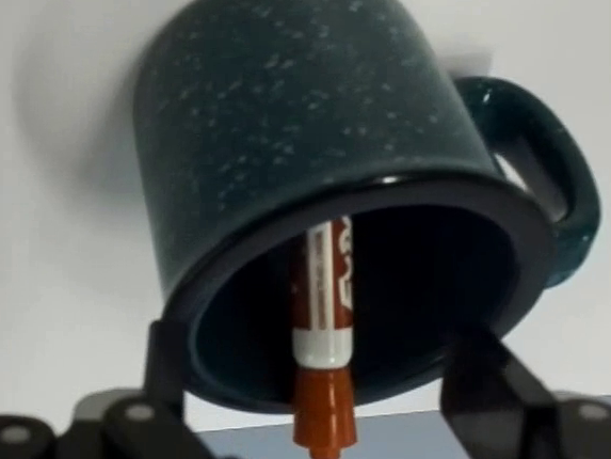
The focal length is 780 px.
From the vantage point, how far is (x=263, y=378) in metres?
0.230

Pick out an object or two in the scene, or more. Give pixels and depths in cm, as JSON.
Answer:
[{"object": "marker", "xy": [323, 355], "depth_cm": 22.2}]

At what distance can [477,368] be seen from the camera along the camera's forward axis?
6.10 inches

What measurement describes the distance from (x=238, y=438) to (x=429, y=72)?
102.0 centimetres

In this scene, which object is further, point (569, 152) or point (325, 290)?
point (569, 152)

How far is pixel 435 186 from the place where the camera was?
174mm

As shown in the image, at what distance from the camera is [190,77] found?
21.0cm

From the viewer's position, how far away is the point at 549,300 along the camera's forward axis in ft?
1.342

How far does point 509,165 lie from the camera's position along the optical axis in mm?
271

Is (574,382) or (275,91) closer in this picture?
(275,91)

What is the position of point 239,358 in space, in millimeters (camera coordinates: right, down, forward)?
(-19, 37, 225)

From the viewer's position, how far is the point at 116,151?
0.857ft

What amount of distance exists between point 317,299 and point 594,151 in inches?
6.25

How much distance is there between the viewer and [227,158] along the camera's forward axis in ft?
0.611

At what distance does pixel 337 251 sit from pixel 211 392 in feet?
0.172

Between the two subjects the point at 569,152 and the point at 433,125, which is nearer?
the point at 433,125

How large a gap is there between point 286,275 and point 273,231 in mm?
73

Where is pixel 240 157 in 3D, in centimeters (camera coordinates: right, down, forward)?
(-1.5, -1.7, 18.5)
